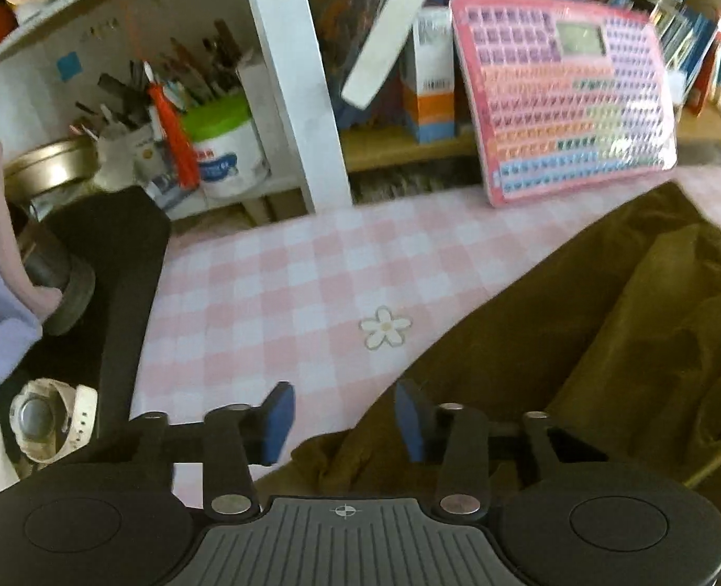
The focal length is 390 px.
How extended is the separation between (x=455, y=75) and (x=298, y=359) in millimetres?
302

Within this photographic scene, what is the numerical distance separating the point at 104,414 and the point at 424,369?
238 mm

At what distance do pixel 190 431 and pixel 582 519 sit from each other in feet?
0.286

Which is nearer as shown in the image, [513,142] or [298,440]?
[298,440]

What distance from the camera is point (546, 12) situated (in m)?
0.290

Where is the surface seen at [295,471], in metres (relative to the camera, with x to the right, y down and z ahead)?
(-0.037, 0.102, 0.204)

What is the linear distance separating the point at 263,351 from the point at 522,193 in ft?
0.935

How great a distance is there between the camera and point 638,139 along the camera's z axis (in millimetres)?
356

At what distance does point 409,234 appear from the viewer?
1.173ft

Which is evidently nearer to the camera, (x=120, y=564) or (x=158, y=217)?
(x=120, y=564)

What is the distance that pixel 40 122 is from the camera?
1.331 feet

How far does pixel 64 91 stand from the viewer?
452 millimetres

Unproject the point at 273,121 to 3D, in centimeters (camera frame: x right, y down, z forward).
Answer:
(-9.3, -18.4, 38.4)

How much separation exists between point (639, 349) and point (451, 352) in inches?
5.49

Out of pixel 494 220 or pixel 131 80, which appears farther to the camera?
pixel 131 80

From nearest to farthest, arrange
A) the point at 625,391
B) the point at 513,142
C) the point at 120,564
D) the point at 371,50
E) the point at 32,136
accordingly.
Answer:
the point at 120,564, the point at 625,391, the point at 371,50, the point at 513,142, the point at 32,136

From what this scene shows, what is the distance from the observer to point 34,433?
0.217 meters

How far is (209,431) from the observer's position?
84 mm

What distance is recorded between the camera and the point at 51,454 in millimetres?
212

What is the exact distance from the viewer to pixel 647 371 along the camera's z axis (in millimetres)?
211

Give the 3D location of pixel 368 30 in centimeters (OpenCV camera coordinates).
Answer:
(0.8, -21.5, 26.8)

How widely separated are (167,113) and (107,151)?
173 millimetres

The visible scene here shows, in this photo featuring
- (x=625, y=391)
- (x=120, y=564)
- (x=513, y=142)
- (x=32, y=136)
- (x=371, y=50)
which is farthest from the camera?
(x=32, y=136)
